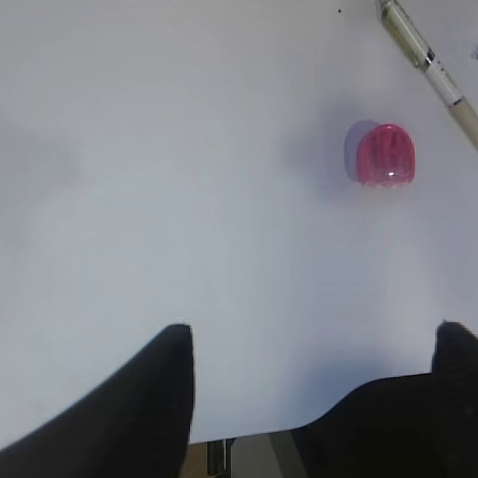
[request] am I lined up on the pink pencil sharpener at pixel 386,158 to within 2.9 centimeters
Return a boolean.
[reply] false
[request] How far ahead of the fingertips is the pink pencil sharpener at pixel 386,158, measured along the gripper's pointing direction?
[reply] Still 0.239 meters.
